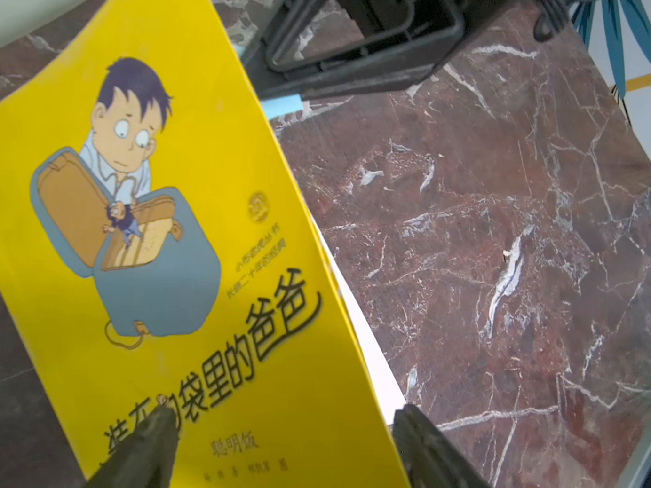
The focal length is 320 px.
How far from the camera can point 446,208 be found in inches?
11.37

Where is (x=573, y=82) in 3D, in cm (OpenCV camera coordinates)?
(31.7, -19.7, 45.6)

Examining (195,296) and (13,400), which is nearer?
(195,296)

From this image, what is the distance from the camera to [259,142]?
89 millimetres

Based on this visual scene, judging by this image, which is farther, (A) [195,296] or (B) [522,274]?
(B) [522,274]

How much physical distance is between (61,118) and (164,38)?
6.1cm

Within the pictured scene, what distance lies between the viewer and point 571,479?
282mm

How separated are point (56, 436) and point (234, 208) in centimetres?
14.0

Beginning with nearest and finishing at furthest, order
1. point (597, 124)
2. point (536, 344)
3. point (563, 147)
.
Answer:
point (536, 344)
point (563, 147)
point (597, 124)

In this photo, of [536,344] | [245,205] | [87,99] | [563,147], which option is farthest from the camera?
[563,147]

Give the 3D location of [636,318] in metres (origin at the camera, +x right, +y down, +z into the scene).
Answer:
(0.326, 0.073, 0.385)

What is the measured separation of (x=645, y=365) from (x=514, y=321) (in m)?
0.19

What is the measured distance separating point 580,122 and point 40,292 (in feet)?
1.85

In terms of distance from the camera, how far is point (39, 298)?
0.417 feet

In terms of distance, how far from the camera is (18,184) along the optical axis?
0.12 meters

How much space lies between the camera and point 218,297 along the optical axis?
0.10 m

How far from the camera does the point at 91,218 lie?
11.7cm

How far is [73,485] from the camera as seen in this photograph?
0.431ft

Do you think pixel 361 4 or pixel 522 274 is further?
pixel 522 274

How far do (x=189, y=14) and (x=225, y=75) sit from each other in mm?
24

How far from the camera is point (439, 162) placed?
29.9cm

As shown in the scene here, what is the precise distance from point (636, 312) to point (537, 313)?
16.2cm

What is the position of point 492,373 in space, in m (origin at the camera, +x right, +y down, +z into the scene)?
(0.128, 0.095, 0.269)
